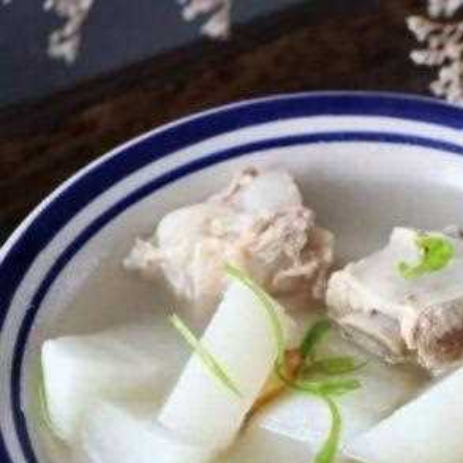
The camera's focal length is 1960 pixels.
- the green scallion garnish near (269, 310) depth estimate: 53cm
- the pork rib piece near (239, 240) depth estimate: 55cm
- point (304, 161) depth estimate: 59cm
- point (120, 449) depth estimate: 51cm
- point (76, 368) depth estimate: 52cm
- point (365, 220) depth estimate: 59cm
